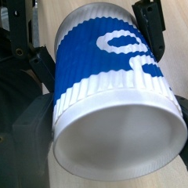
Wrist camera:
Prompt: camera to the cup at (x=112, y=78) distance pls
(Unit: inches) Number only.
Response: 2.4

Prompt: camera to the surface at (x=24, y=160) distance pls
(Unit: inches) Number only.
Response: 2.5

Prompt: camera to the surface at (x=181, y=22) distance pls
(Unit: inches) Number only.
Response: 8.2

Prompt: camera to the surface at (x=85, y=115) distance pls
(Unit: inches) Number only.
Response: 2.2

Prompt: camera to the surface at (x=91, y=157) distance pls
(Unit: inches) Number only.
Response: 3.0

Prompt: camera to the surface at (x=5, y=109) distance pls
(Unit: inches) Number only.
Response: 10.4

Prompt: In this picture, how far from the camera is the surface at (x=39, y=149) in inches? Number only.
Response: 2.5

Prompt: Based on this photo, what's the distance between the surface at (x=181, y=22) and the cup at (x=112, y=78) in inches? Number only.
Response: 7.8

